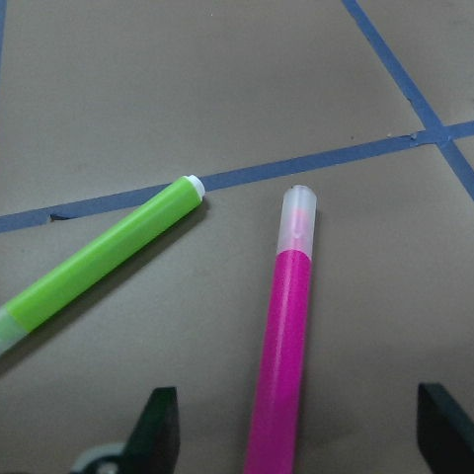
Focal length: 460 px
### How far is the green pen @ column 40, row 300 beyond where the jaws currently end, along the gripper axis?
2.6cm

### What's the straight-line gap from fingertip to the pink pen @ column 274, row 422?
1.0cm

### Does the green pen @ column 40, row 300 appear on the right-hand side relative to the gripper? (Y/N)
N

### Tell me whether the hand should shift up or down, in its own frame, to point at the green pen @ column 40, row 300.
up

